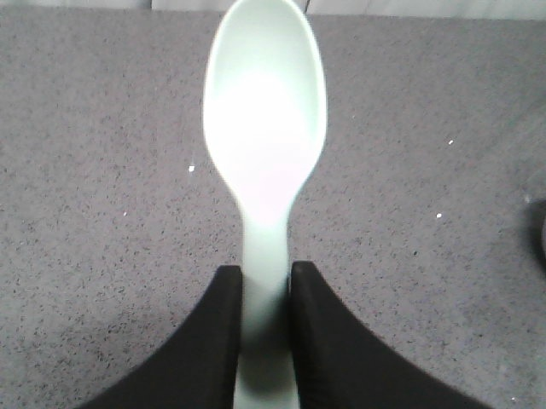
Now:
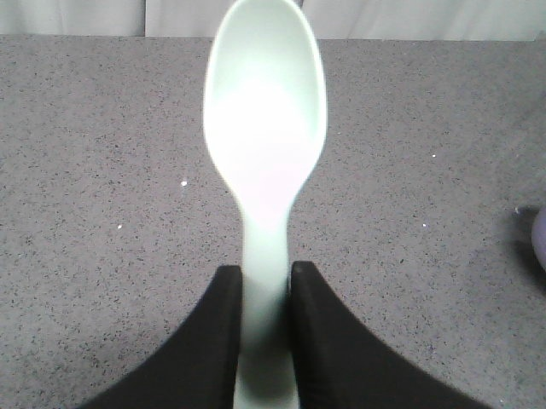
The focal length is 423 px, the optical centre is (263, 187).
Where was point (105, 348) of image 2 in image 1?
[109, 340]
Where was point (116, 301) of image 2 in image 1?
[121, 291]
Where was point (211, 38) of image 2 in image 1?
[220, 13]
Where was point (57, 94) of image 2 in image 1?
[59, 71]
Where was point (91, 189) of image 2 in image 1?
[95, 173]
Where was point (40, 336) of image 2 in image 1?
[43, 327]
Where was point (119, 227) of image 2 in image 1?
[125, 214]
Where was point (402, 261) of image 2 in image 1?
[415, 253]
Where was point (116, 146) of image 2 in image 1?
[121, 128]
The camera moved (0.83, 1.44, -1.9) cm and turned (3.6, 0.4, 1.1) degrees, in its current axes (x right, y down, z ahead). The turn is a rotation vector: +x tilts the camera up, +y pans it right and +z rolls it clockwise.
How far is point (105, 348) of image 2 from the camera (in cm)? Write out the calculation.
Same point in image 1: (109, 340)
Lens distortion: small
Corrected for the turn = (109, 340) rotated by (-3.6, -0.4, -1.1) degrees = (105, 374)
Shift in y = 374 - 348 = 26 px
Pixels from centre = 374 - 187 = 187 px
Depth = (focal length × move down - pixels from centre × move ahead) / shift = (423 × 1.44 - 187 × (-1.9)) / 26 = (609.12 - (-355.3)) / 26 = 964.42 / 26 = 37.1 cm
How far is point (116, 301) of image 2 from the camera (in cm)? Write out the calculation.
Same point in image 1: (121, 291)
Lens distortion: small
Corrected for the turn = (121, 291) rotated by (-3.6, -0.4, -1.1) degrees = (117, 323)
Shift in y = 323 - 301 = 22 px
Pixels from centre = 323 - 187 = 136 px
Depth = (focal length × move down - pixels from centre × move ahead) / shift = (423 × 1.44 - 136 × (-1.9)) / 22 = (609.12 - (-258.4)) / 22 = 867.52 / 22 = 39.4 cm
